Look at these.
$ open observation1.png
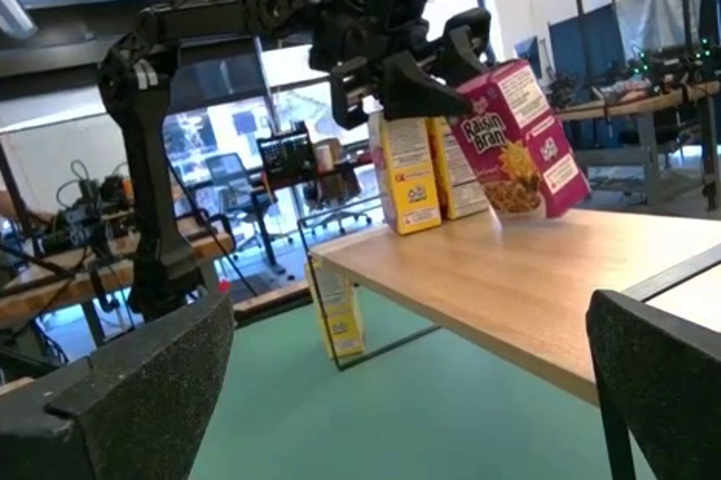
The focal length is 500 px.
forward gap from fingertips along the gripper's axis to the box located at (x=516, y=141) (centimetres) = 29.2
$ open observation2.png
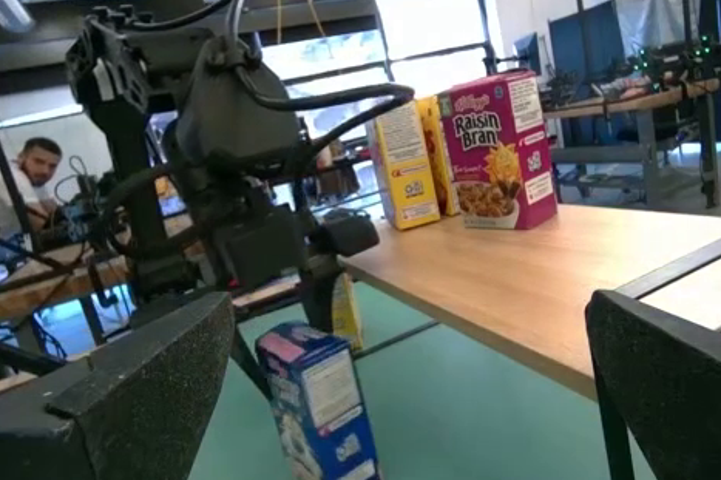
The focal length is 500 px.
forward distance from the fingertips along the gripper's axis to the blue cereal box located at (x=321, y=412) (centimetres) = 18.8
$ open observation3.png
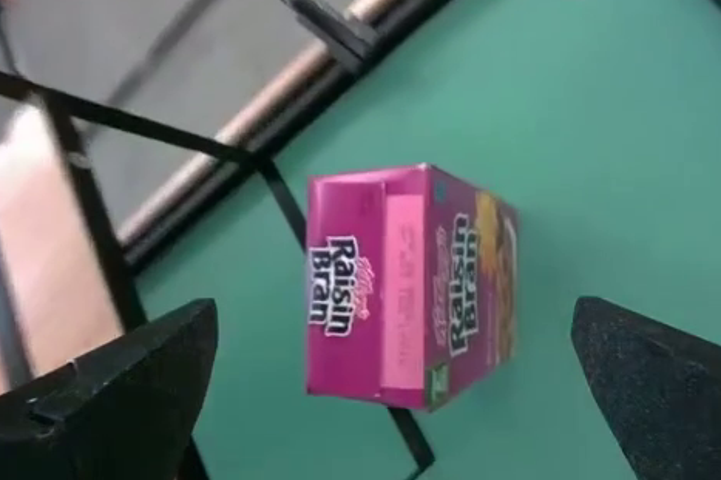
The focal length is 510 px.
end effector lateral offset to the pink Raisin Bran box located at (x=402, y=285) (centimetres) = 0.3 to the left
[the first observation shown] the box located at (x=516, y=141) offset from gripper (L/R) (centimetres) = 9.7 to the right
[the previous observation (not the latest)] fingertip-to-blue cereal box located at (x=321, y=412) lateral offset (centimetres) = 4.9 to the left
